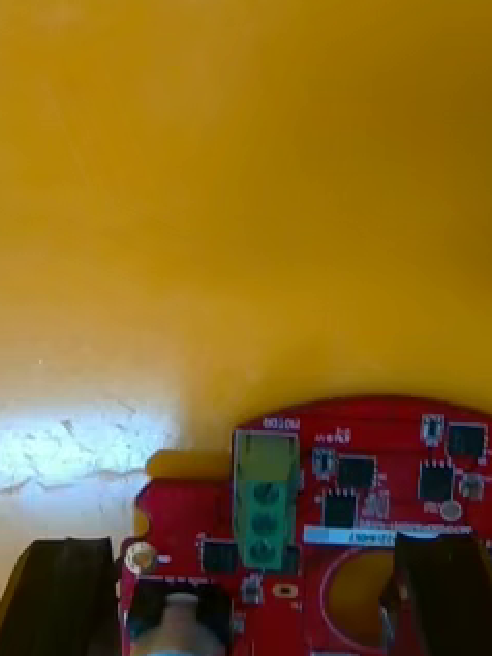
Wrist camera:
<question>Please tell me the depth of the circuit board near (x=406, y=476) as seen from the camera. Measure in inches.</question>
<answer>Roughly 5.7 inches.</answer>
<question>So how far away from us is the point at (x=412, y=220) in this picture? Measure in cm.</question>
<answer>Roughly 12.4 centimetres from the viewpoint.</answer>
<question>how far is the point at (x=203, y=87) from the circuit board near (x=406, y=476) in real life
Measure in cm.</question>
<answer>About 7.4 centimetres, straight-line.</answer>
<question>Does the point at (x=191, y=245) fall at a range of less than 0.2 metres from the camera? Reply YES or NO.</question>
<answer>YES</answer>
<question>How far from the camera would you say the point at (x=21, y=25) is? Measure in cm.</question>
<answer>Somewhere near 11.3 centimetres.</answer>
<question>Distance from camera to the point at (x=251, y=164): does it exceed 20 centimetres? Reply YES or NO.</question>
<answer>NO</answer>
